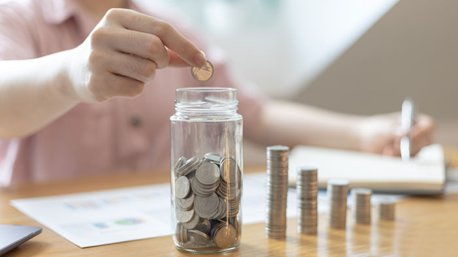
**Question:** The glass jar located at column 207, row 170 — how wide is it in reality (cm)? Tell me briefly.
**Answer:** About 6.6 cm.

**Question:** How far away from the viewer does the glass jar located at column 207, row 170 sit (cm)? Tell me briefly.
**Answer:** Approximately 68.2 cm.

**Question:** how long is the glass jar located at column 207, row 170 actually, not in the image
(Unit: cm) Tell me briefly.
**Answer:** That's around 15.3 cm.

